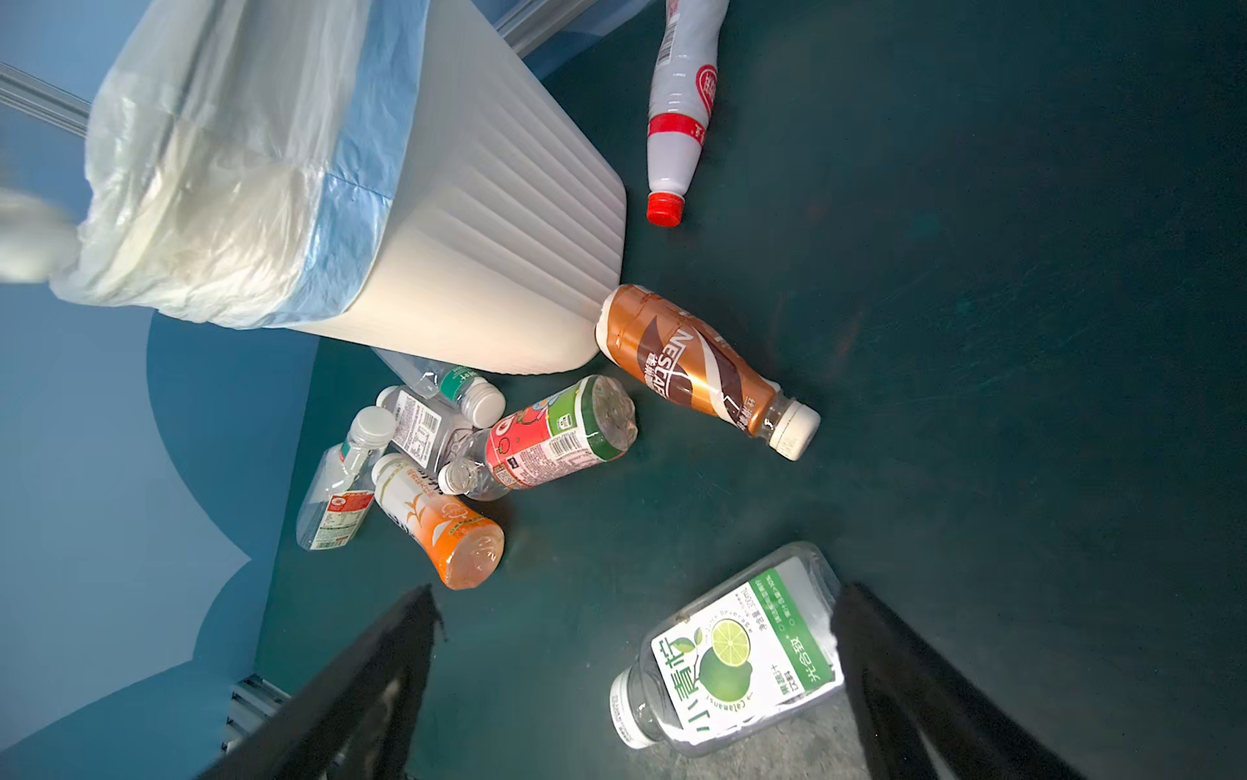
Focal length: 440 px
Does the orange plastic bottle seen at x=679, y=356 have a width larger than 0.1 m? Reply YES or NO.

NO.

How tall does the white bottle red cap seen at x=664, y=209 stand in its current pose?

0.031 m.

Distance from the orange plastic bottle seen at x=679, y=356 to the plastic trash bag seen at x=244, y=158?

0.230 m.

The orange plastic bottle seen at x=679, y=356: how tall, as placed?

0.065 m.

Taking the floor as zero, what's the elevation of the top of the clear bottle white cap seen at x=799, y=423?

0.033 m.

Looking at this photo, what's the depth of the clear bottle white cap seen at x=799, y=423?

0.261 m.

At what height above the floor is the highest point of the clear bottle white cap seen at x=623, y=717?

0.041 m.

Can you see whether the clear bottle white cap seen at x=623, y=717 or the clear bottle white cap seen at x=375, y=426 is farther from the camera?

The clear bottle white cap seen at x=375, y=426.

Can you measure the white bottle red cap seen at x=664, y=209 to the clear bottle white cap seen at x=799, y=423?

0.196 m.

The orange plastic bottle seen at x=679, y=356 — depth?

0.289 m.

